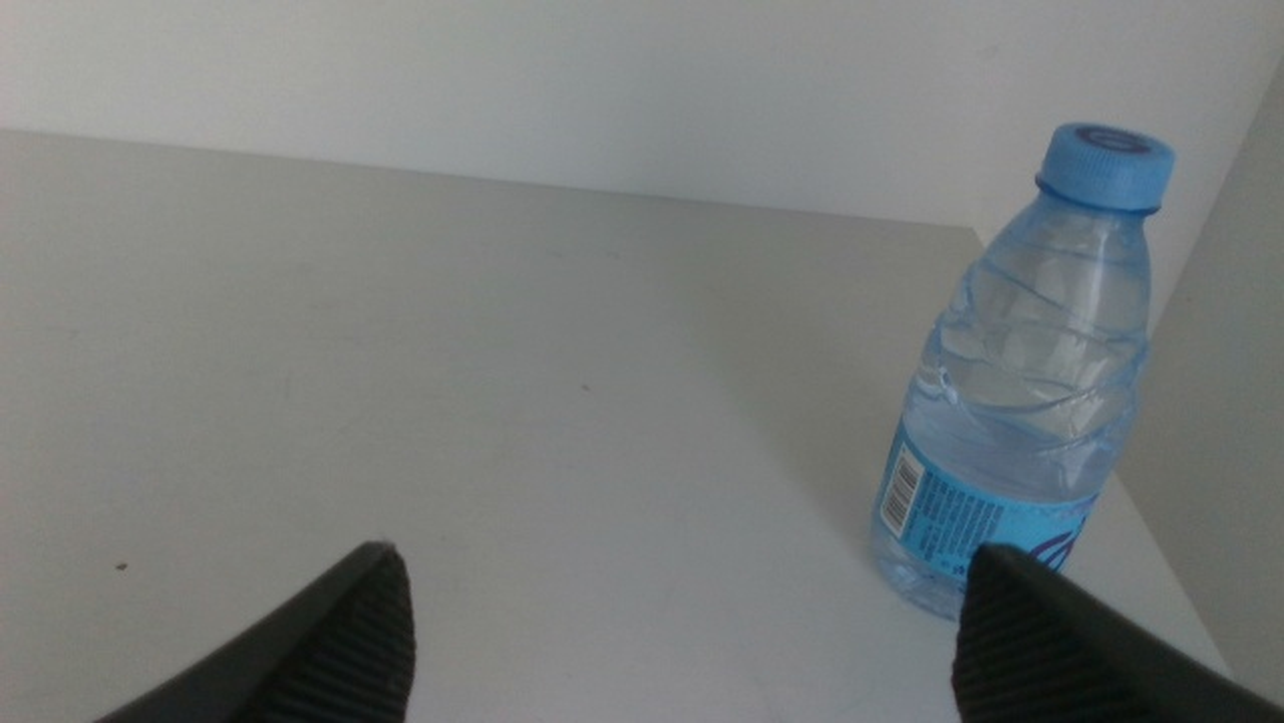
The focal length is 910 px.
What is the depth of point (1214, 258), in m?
0.573
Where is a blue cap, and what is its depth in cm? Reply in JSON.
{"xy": [1108, 163], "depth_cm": 23.2}
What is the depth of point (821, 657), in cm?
30.0
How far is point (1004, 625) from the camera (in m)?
0.105
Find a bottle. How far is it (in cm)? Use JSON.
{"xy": [1018, 412], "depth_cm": 26.4}
